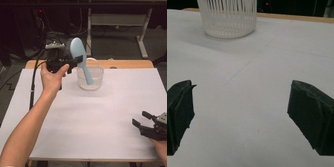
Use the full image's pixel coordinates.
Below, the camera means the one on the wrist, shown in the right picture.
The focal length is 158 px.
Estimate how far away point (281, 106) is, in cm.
18.2
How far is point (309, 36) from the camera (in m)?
0.304
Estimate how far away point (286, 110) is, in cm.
17.8
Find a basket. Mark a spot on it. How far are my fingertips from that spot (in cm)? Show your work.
Where the fingertips would meet: at (241, 96), depth ~ 11.2 cm
Basket: at (227, 18), depth ~ 30.3 cm
Forward = object depth - fingertip depth = 30.3 - 11.2 = 19.1 cm
Right of the fingertips ~ -1.0 cm
Down from the fingertips ~ -13.8 cm
Distance = sqrt(forward**2 + right**2 + down**2) = sqrt(19.1**2 + (-1.0)**2 + (-13.8)**2) = 23.6 cm
